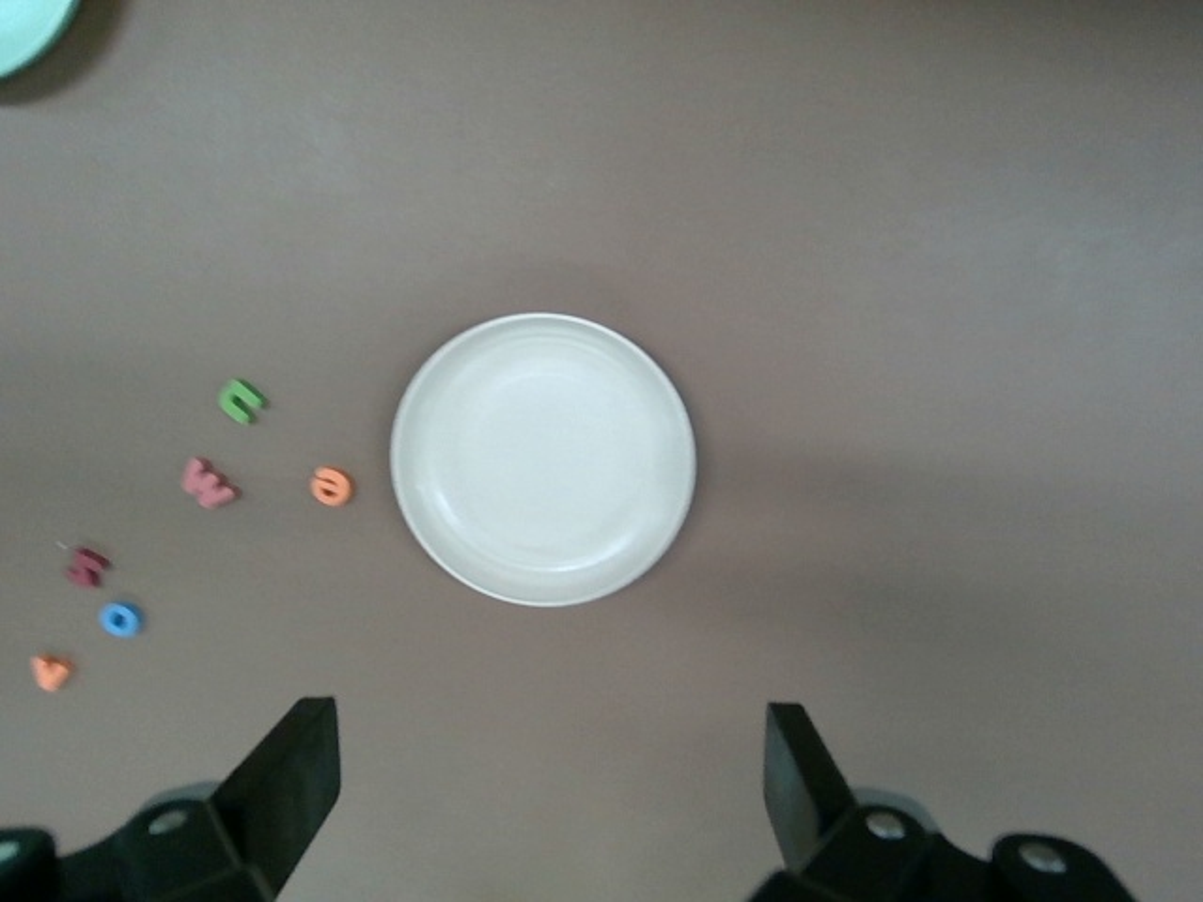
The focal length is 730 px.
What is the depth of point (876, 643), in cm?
53.0
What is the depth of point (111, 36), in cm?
45.0
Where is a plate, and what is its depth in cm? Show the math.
Location: (546, 461)
Opposite edges: (391, 460), (694, 460)
Apparent size = 694 - 391 = 303 px
True size ≈ 19.9 cm
Depth = focal length * true size / apparent size = 730 * 19.9 / 303 = 47.9 cm
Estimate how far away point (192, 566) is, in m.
0.525
